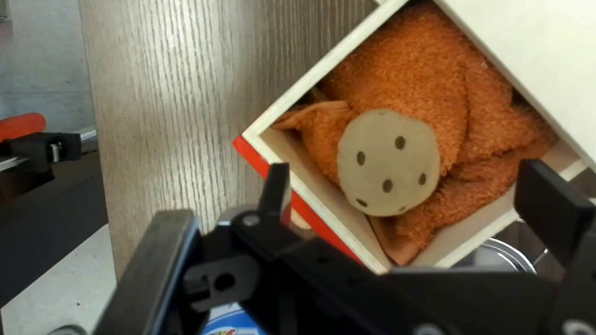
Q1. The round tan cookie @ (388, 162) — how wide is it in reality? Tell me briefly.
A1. 5.1 centimetres wide.

